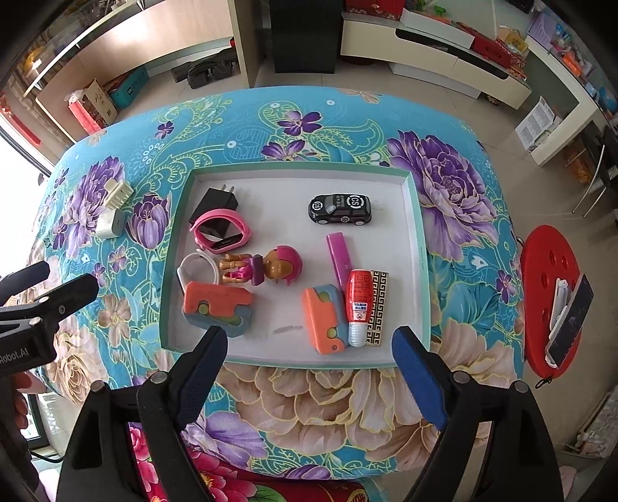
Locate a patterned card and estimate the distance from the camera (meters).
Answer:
(377,309), 0.235 meters

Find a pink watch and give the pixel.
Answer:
[220,232]

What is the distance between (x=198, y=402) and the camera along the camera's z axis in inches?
2.89

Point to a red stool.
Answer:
(549, 290)

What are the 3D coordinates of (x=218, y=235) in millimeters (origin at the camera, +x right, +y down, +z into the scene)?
(-106, -36, 264)

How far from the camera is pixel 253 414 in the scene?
0.222m

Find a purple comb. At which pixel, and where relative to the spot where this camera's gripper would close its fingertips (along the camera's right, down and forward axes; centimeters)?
[339, 255], offset (3.3, -4.7, 12.6)

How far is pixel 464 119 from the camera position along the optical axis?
91.3 cm

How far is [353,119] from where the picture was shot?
314mm

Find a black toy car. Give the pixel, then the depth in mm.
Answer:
(340, 209), 251 mm

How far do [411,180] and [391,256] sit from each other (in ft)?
0.330

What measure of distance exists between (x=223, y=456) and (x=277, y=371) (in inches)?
5.56

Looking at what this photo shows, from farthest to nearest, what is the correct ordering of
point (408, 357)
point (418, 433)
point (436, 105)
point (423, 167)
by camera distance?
point (436, 105), point (423, 167), point (418, 433), point (408, 357)

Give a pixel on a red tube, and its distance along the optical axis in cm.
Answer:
(358,301), 22.2 cm

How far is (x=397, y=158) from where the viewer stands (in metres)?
0.299

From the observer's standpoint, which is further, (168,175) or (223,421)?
(168,175)

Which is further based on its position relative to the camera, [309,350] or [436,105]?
[436,105]

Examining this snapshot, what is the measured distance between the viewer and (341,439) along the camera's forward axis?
0.213 m

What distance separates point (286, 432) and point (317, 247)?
0.216 metres

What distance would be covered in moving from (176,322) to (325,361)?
0.178 metres

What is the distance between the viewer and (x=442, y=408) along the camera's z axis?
61 mm

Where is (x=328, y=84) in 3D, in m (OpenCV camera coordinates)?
(0.101, -0.896, 0.921)

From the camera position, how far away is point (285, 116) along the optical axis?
317 millimetres
